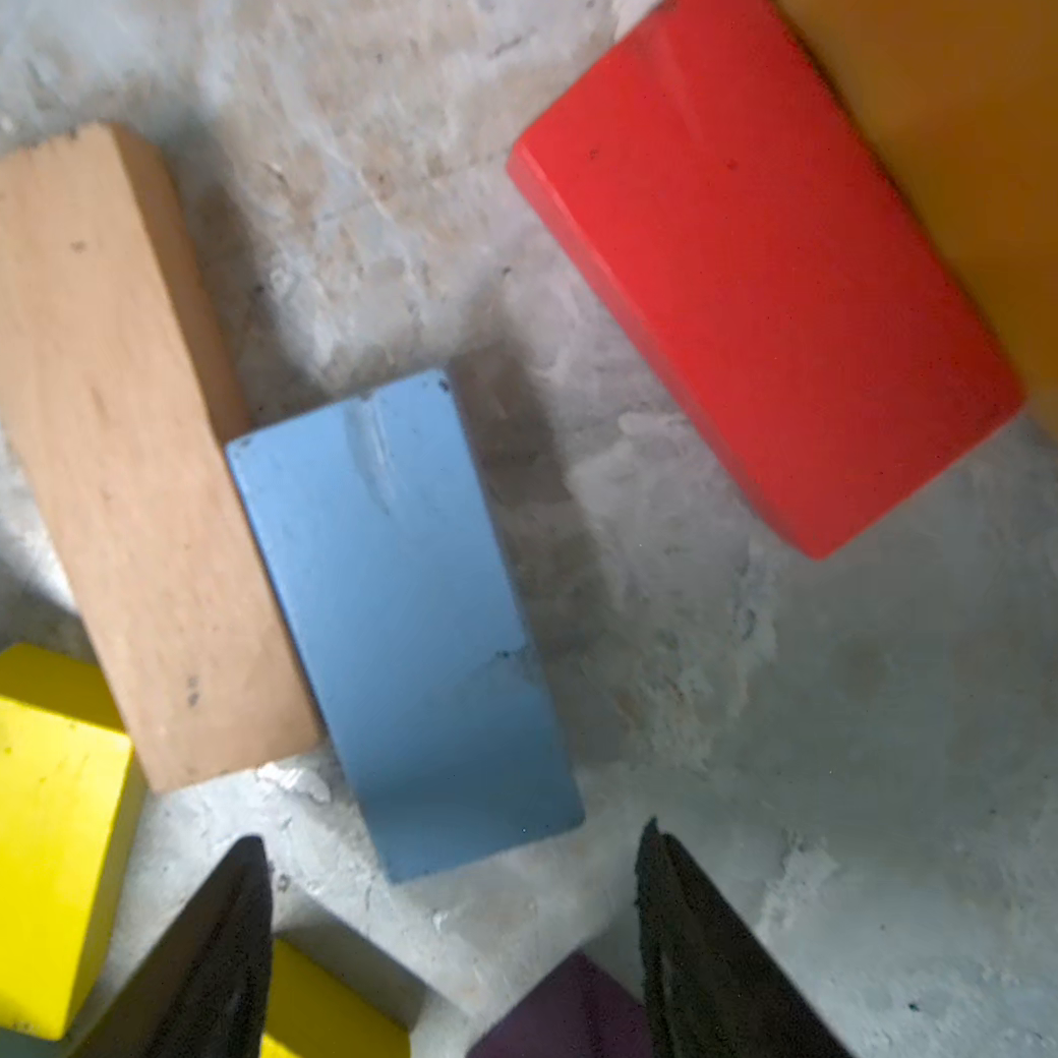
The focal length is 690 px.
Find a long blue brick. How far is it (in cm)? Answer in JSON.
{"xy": [357, 480], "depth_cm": 8.2}
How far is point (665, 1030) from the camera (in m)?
0.09
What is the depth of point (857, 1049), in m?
0.12
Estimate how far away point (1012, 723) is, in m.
0.10
